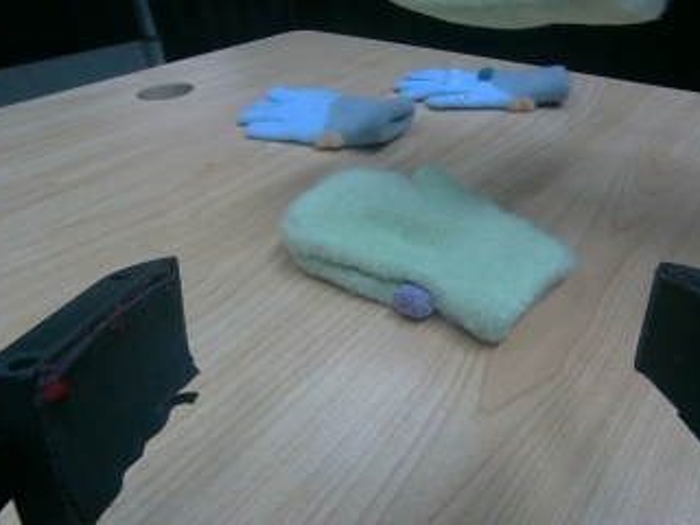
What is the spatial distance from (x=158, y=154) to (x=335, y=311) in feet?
0.66

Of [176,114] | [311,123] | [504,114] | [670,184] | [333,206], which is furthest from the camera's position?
[176,114]

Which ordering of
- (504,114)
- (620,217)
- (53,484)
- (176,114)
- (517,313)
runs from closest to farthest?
(53,484) → (517,313) → (620,217) → (504,114) → (176,114)

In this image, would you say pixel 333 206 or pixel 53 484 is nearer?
pixel 53 484

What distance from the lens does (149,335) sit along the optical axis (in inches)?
3.22

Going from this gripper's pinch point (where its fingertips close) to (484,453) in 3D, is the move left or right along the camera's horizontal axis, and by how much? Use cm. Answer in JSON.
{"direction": "right", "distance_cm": 2.5}

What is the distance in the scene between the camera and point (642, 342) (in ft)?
0.29

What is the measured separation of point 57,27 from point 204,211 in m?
1.14

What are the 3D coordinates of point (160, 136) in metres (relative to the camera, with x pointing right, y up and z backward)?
(-0.136, 0.091, -0.344)

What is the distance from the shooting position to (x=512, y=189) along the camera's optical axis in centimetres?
25.7

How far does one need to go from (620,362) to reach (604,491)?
5.0cm

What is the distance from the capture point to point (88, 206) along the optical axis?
10.49 inches

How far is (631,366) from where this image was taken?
0.16 m

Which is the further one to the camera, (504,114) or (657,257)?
(504,114)

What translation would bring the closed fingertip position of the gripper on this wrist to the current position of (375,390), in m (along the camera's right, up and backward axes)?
(-0.006, -0.036, -0.044)

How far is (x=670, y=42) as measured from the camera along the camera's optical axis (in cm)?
41.6

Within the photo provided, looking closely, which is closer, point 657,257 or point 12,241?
point 657,257

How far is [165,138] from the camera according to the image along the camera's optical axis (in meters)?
0.34

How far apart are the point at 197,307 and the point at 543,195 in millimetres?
183

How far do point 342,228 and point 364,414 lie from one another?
2.97 inches

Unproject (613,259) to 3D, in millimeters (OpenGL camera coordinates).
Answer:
(116, 1, -204)

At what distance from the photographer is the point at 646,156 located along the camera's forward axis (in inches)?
11.07

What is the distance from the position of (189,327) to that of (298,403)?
0.192 feet

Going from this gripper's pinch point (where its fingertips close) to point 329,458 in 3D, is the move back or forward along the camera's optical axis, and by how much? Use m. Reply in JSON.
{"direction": "forward", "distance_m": 0.026}

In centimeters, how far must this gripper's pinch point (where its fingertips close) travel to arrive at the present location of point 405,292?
6.4

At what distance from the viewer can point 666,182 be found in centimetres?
25.5

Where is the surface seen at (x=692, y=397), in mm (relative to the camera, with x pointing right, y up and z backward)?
(57, -23, -77)
